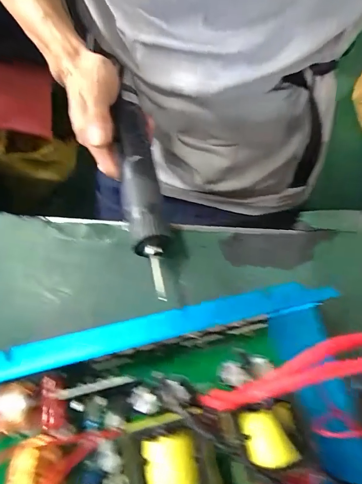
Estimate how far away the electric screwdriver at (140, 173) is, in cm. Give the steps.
Opposite edges: (120, 91), (165, 300)
Actual span across the line of sight ≈ 19.0 cm
Apparent span = √((165 - 120)² + (300 - 91)²) = 214 px
Focal length ≈ 320 px
Depth = focal length · actual span / apparent span = 320 · 19.0 / 214 = 28.4 cm
